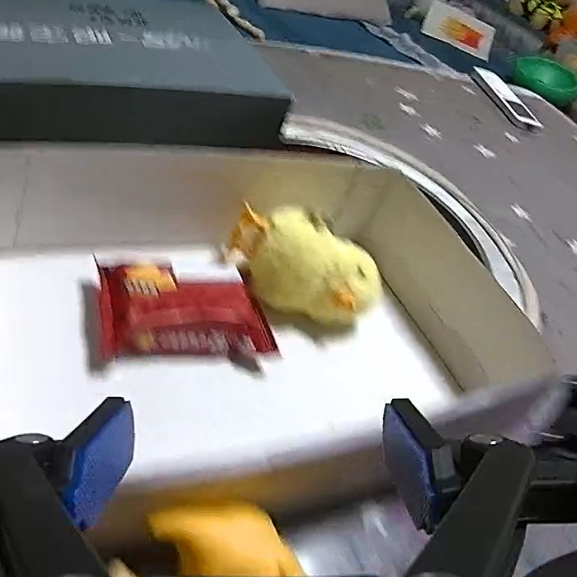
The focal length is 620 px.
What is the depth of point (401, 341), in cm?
37.0
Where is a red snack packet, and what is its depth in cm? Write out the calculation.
Position in the image: (153, 310)
Endpoints: (99, 312), (259, 307)
Size in pixels = sqrt((259 - 99)^2 + (312 - 307)^2) = 160 px
Actual size: about 8.0 cm
Distance = focal length * actual size / size in pixels = 620 * 8.0 / 160 = 31.0 cm
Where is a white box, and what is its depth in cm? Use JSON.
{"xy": [281, 415], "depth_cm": 29.9}
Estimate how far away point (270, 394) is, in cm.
30.7
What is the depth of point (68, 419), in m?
0.261
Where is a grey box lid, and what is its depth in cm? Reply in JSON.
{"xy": [56, 35], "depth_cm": 40.7}
